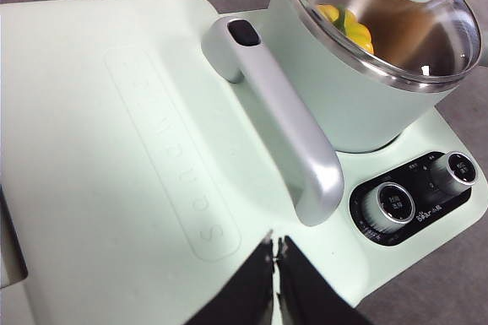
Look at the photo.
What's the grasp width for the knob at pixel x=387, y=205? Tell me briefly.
3.9 cm, roughly.
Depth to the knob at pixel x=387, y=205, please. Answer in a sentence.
I'd estimate 27.9 cm.
